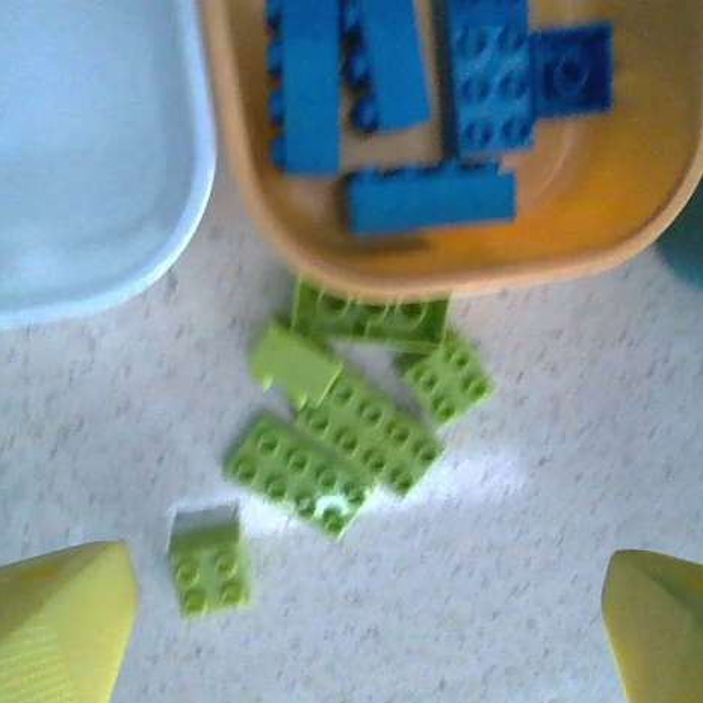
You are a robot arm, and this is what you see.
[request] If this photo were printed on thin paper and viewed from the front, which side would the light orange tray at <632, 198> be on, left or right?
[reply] right
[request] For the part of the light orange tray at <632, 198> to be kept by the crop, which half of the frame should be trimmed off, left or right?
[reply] left
